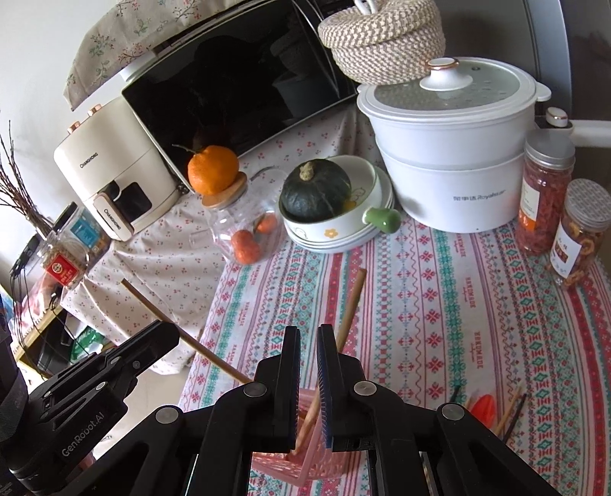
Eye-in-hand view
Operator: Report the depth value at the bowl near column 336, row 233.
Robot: Looks like 367 mm.
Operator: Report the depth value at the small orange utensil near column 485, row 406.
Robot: Looks like 200 mm.
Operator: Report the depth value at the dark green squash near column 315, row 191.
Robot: Looks like 367 mm.
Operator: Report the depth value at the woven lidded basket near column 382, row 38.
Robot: Looks like 239 mm.
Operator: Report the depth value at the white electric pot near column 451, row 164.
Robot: Looks like 257 mm.
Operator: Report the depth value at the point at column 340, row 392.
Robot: Looks like 77 mm.
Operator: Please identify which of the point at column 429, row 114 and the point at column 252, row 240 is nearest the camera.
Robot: Should be the point at column 429, row 114.
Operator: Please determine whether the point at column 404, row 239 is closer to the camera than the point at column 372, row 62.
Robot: No
